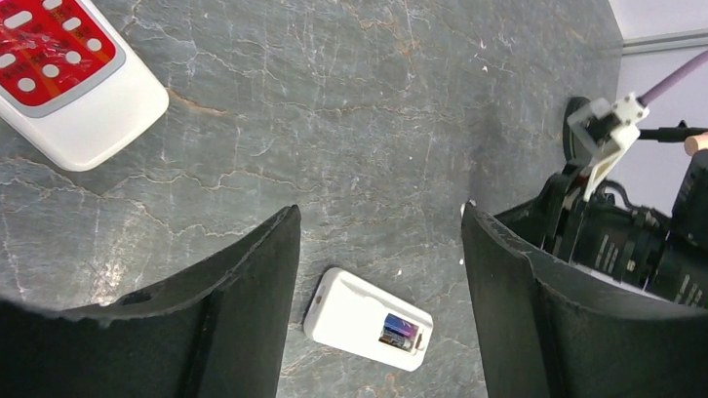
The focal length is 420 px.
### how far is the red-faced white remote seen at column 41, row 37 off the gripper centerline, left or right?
Left 13.1 centimetres.

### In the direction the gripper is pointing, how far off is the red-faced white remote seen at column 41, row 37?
6.0 centimetres.

